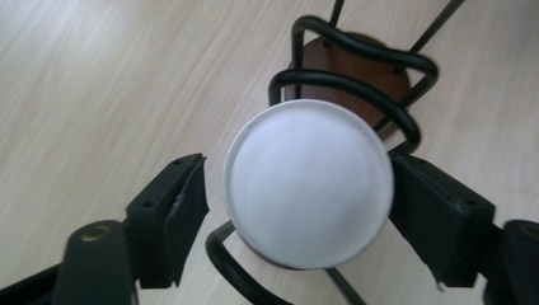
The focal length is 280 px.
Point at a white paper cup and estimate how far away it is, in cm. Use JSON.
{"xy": [309, 173], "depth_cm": 9.6}
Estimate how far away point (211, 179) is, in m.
0.232
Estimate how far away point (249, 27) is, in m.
0.260
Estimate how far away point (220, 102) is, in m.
0.246
